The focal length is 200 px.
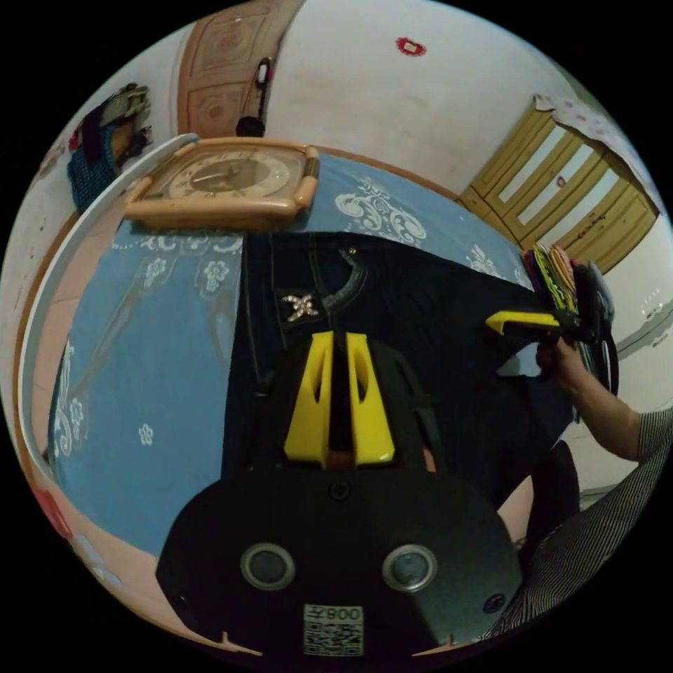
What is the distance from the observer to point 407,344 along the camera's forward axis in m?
0.34

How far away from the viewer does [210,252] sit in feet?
1.01

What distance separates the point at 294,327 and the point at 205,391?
162mm

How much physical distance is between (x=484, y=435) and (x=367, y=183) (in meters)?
0.80

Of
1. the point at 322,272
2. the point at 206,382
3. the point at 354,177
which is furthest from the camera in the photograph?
the point at 354,177

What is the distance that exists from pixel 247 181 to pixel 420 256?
1.550 feet

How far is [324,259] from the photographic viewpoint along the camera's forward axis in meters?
0.35

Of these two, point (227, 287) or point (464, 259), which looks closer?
point (227, 287)

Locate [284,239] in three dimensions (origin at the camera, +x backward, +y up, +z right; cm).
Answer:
(-31.8, 18.5, -9.7)

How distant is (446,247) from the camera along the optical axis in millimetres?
541

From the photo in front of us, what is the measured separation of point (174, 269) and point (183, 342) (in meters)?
0.15

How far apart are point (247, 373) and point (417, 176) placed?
3.25m

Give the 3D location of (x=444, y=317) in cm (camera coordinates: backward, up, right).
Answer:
(-38.7, 5.4, 22.6)

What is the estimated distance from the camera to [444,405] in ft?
0.99

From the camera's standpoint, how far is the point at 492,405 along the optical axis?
1.106 feet

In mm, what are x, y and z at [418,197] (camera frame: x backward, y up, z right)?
(-622, 580, 319)

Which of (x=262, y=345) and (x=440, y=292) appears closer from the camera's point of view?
(x=262, y=345)

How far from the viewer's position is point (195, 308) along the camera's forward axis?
26.8 centimetres

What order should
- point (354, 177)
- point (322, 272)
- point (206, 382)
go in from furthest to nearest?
point (354, 177)
point (322, 272)
point (206, 382)

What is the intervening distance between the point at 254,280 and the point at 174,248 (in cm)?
21.3

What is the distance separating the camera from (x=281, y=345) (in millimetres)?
276

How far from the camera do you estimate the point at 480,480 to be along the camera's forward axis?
0.28 m
